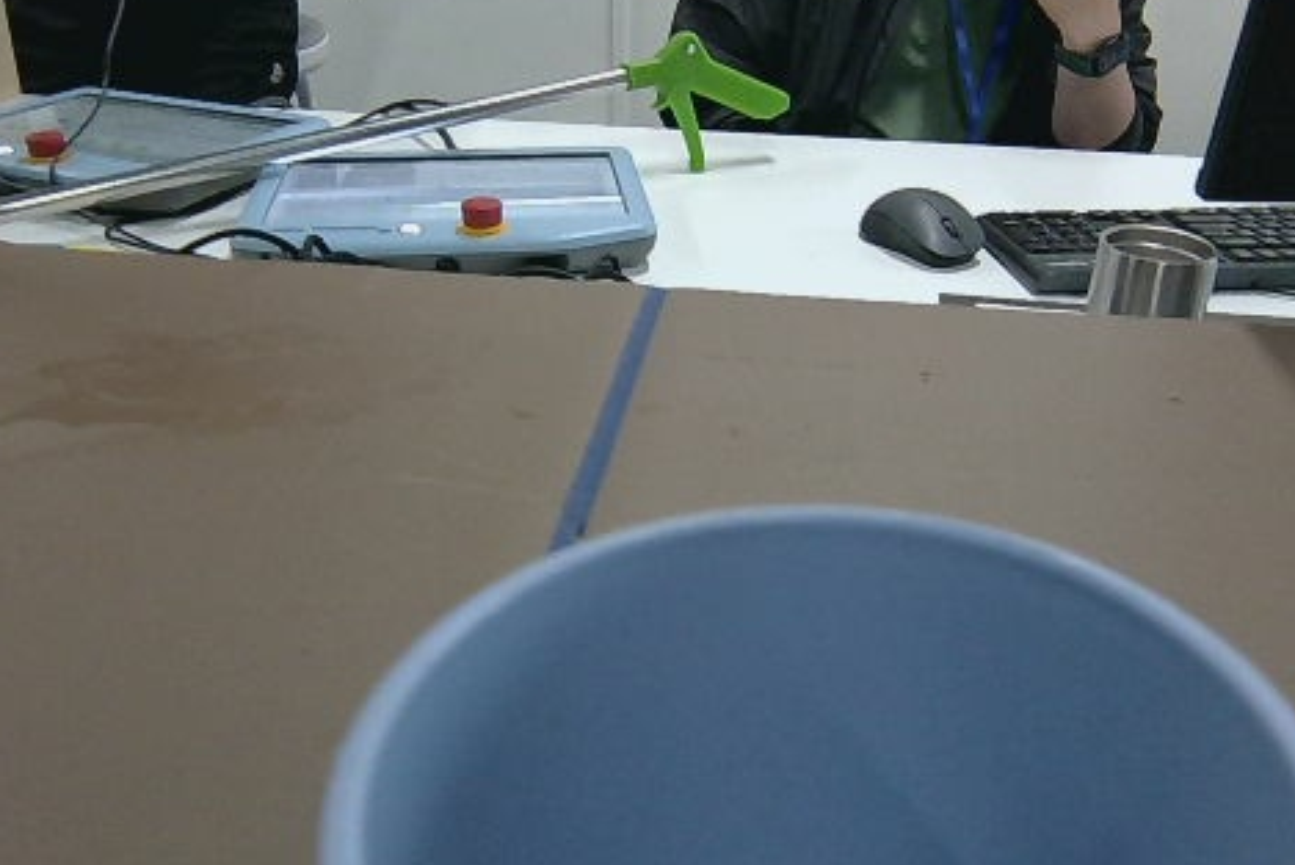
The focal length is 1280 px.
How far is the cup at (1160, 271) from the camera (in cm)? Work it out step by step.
Physical size ≈ 5.6 cm
Edge pixels: (1094, 267), (1215, 275)
Apparent size = sqrt((1215 - 1094)^2 + (275 - 267)^2) = 121 px
Depth = focal length * physical size / apparent size = 1280 * 5.6 / 121 = 59.2 cm
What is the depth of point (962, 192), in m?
1.104
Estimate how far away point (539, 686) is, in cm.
15.9
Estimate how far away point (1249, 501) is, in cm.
44.9
